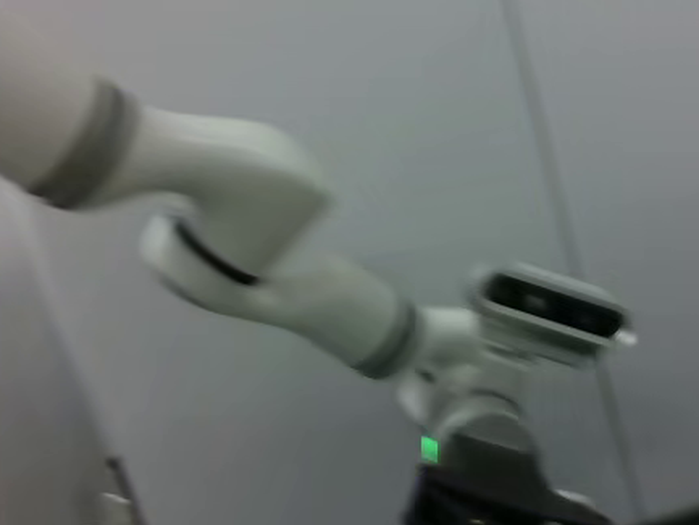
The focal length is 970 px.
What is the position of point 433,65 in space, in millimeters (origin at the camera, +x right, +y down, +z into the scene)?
(65, -153, 763)

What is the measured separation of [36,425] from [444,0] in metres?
2.387

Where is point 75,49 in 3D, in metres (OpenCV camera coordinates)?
(-0.204, -0.159, 0.763)

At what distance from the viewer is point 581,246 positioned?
78.4cm

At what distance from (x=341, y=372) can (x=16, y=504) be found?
206.2 cm

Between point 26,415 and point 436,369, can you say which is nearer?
point 436,369

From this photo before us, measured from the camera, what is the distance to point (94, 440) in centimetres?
326.1

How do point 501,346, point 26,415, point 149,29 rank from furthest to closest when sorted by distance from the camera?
point 26,415 > point 149,29 > point 501,346

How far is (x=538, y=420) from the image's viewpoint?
0.804m

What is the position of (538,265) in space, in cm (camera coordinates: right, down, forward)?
(15.3, 0.2, 78.4)

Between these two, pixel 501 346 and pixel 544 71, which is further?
pixel 544 71

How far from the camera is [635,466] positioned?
0.810m

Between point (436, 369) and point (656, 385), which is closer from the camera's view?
point (436, 369)

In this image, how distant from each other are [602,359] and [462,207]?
0.174 m

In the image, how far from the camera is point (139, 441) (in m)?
0.801

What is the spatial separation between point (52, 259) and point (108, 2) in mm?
199

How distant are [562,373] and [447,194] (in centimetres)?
17.8

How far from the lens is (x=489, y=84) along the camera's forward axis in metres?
0.765

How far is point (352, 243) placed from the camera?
0.784 metres

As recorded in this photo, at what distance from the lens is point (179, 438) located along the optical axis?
2.626 feet

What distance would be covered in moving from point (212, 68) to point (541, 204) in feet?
0.909

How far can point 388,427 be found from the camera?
2.633 ft

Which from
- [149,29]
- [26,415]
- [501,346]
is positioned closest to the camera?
[501,346]
